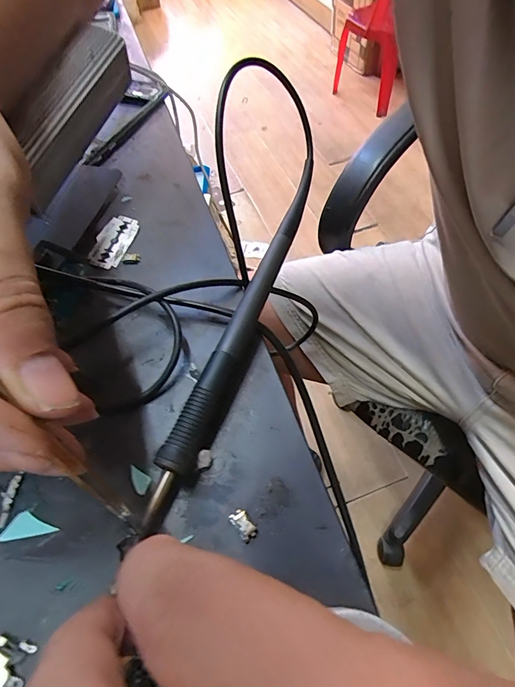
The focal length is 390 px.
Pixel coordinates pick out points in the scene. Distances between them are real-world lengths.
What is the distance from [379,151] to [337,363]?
0.936 feet

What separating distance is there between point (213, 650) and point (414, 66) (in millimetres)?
270

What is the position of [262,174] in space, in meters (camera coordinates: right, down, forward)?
(0.021, -0.690, 1.580)

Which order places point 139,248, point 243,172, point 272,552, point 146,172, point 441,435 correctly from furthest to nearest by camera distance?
point 243,172 → point 441,435 → point 146,172 → point 139,248 → point 272,552

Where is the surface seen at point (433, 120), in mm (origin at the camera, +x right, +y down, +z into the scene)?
(103, -130, 226)

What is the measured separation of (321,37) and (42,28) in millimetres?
2668

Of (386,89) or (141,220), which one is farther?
(386,89)

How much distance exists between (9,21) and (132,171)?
0.375 ft

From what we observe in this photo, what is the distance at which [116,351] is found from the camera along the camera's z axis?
0.199 metres

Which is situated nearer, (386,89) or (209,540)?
(209,540)

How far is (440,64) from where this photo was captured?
215 millimetres

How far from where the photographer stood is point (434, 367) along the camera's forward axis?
41.9 centimetres

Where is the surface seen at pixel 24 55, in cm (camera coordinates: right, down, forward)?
(-11.4, -14.1, 19.0)

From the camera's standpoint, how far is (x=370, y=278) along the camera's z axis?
470mm

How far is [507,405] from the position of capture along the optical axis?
370mm

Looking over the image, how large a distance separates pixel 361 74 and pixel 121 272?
89.25 inches

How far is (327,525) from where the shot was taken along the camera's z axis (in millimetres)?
151

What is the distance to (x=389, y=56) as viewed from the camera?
1638 millimetres

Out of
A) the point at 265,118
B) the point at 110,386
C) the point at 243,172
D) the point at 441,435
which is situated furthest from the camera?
the point at 265,118

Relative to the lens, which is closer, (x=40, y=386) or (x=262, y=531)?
(x=40, y=386)

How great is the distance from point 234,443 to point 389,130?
0.498 metres

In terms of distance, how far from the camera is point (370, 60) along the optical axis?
200.3cm

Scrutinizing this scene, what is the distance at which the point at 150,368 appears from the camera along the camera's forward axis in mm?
194
